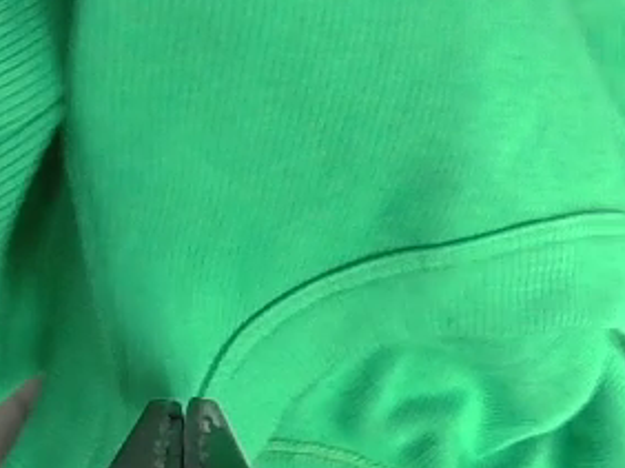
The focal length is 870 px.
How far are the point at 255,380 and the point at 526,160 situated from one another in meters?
0.063

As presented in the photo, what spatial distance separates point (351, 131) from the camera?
0.478 feet

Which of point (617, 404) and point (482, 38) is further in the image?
point (617, 404)

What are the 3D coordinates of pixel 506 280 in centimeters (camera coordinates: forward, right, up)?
(16.6, 3.5, -0.9)

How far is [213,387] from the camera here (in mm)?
159

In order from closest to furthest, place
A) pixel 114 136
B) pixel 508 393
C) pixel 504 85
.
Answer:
pixel 114 136, pixel 504 85, pixel 508 393

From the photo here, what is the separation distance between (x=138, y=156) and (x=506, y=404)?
122 mm

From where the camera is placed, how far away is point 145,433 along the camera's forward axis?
0.120 m

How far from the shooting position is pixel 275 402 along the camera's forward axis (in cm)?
17.5

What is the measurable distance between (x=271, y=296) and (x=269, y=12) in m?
0.051

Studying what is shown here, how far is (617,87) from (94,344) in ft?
0.454

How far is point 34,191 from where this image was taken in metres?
0.142

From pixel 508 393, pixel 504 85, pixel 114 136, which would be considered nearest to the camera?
pixel 114 136

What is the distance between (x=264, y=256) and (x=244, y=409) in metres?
0.036

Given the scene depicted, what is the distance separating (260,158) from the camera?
14.2cm

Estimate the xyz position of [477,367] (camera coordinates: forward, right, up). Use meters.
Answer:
(0.206, 0.037, -0.031)

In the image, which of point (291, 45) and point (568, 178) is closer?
point (291, 45)

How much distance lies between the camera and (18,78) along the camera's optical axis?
0.410 ft

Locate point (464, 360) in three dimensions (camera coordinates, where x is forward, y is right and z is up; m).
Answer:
(0.203, 0.034, -0.029)

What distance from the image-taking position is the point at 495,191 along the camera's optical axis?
0.160 meters

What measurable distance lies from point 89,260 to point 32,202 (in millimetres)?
15

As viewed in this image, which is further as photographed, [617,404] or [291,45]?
[617,404]

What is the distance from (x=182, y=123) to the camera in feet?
0.444
